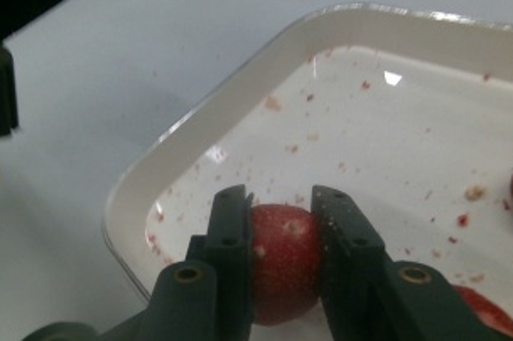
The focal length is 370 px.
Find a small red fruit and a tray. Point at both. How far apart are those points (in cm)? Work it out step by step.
Small red fruit: at (284, 240), depth ≈ 8.2 cm
Tray: at (392, 105), depth ≈ 14.4 cm
Gap across the image ≈ 6.7 cm
Depth gap = 14.4 − 8.2 = 6.2 cm
Distance = √(gap across the image² + depth gap²) = √(6.7² + 6.2²) = 9.1 cm
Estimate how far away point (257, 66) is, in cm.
16.9
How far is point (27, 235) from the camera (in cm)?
18.0
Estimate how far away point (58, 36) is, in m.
0.335
